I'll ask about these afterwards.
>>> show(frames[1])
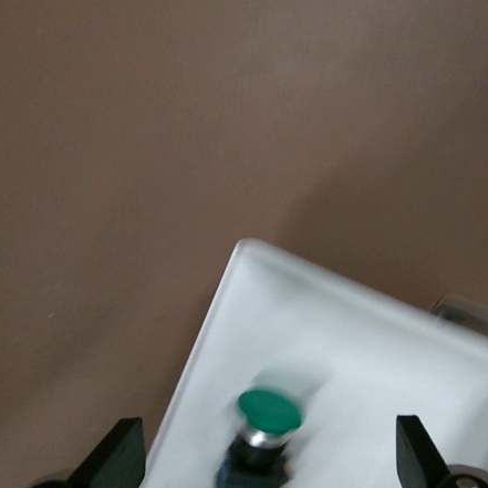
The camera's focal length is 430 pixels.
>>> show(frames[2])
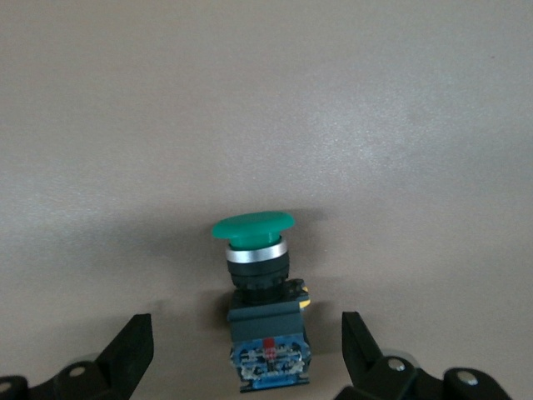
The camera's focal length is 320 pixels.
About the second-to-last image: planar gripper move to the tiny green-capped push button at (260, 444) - 1.4 centimeters left and 7.9 centimeters down.
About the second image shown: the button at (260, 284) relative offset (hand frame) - 0.7 centimeters right, 2.7 centimeters up and 2.2 centimeters back.
